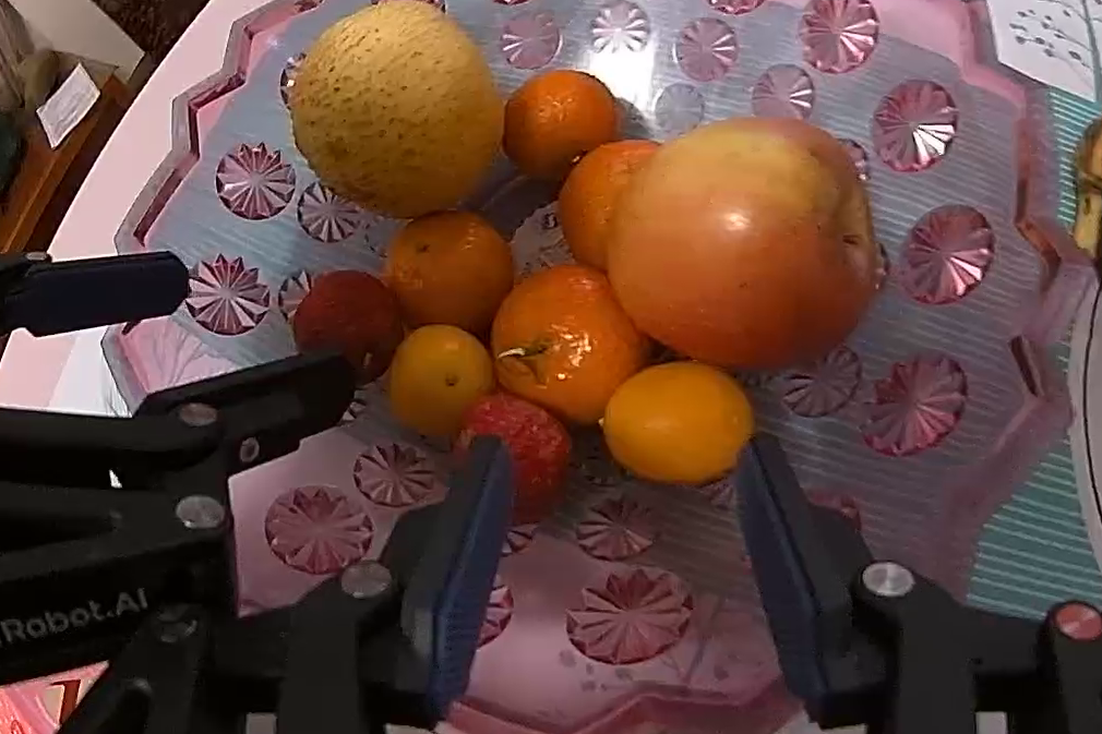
Q: Does the apple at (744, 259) measure under 11 cm across? Answer yes or no.
A: yes
Q: On the image's horizontal axis, does the yellow melon fall left or right of the apple?
A: left
Q: Can you tell me if the bright red bumpy fruit at (539, 445) is right or left of the apple in this shot?
A: left
Q: Judging by the image, which way, down or up, should the bright red bumpy fruit at (539, 445) go to reach the apple?
A: up
Q: With respect to the picture, does the yellow melon head down or up to reach the apple?
A: down
